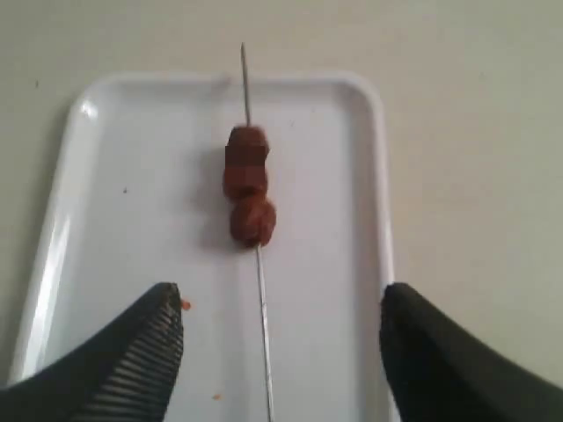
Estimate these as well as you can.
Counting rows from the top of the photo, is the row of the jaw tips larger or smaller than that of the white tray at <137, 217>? larger
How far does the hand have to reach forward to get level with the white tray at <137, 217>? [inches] 5.2in
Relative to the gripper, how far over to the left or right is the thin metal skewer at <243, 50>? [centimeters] left: 2.4cm
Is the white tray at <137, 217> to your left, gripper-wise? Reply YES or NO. YES
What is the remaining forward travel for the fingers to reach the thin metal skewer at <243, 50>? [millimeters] 203mm
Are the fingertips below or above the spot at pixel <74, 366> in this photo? above
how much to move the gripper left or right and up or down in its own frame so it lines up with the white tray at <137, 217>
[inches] left: 3.3in; down: 1.1in
